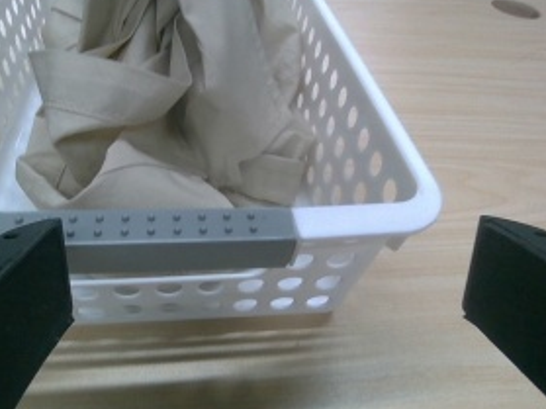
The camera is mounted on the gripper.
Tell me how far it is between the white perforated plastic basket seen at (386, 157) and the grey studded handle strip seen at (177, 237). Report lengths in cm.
8.0 centimeters
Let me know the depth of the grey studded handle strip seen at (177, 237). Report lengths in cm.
10.2 centimeters
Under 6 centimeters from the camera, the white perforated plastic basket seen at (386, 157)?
No
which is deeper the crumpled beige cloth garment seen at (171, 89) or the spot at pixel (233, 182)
The spot at pixel (233, 182)
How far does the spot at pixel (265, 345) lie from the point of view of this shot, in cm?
16.7 centimeters
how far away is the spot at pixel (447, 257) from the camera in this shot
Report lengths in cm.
21.6 centimeters
